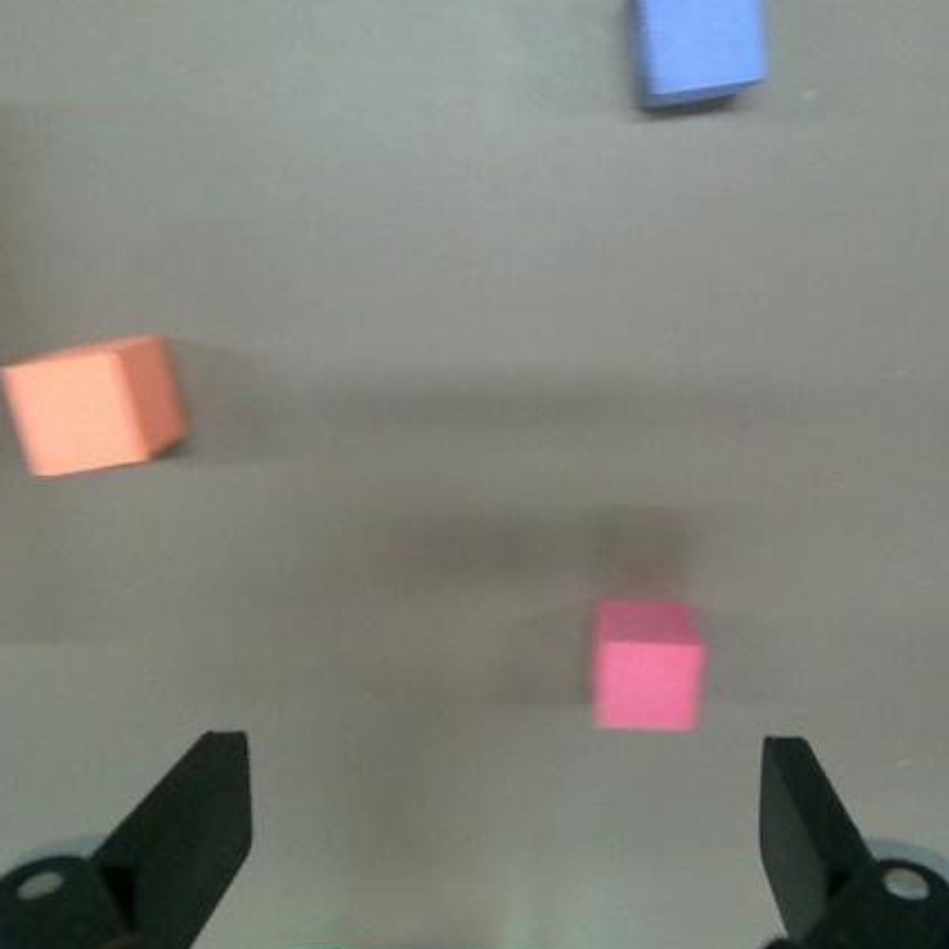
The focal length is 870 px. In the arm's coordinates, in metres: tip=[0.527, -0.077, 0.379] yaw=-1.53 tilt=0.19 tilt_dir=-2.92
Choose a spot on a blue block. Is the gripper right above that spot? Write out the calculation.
Blue block: at (698, 12)
Where the gripper would land: (524, 356)
Error right in the picture ≈ 0.093 m
Error up in the picture ≈ 0.184 m
Picture right, in the arm's axes = (cos(yaw), sin(yaw)) = (cos(-1.53), sin(-1.53)) = (0.041, -0.999)
Picture up, in the arm's axes = (-sin(yaw), cos(yaw)) = (0.999, 0.041)
Move = error right * picture right + error up * picture up = 0.093 * (0.041, -0.999) + 0.184 * (0.999, 0.041) = (0.188, -0.085) m
New position = tip + move = (0.527, -0.077) + (0.188, -0.085) = (0.715, -0.162) m
Length of the move = sqrt(0.188^2 + (-0.085)^2) = 0.206 m
Lined up (within 0.02 m)? 0.206 >= 0.02, so no
